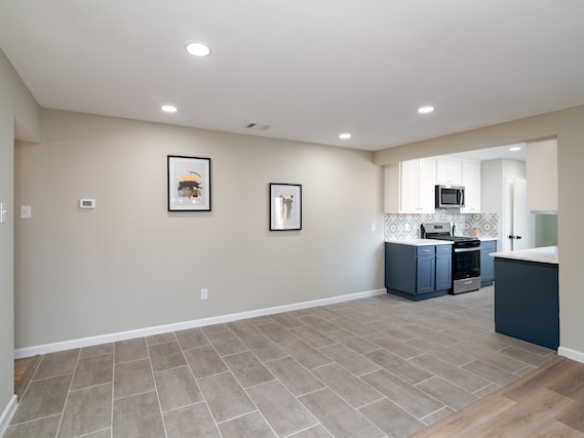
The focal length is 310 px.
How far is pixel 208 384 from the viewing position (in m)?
2.52

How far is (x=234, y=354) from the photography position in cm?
306

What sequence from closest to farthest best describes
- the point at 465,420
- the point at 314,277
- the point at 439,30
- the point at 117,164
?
the point at 439,30, the point at 465,420, the point at 117,164, the point at 314,277

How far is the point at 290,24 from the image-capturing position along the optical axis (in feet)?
5.66

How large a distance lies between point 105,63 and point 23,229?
6.29 ft

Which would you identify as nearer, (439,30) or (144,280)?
(439,30)

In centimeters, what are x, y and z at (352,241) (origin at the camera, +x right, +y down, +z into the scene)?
(97, 36, 507)

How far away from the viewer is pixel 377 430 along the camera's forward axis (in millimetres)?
2012

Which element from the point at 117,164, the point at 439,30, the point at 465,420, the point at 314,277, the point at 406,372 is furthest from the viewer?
the point at 314,277

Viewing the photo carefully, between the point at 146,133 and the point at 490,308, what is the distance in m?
5.19

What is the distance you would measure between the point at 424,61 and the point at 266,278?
3106 mm

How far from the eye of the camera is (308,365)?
2.84 m

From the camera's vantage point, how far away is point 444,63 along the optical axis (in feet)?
7.15

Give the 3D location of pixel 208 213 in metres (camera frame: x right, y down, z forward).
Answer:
(-1.03, -0.06, 3.84)

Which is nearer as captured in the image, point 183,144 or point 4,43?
point 4,43

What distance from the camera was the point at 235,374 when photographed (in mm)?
2670

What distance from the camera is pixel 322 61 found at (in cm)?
214

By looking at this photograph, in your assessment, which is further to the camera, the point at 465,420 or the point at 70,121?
the point at 70,121

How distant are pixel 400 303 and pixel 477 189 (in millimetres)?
3097

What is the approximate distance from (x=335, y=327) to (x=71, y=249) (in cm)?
303

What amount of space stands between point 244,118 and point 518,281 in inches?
138

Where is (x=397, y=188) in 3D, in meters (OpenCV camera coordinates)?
(1.74, -0.51, 5.21)

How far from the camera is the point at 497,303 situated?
370 cm
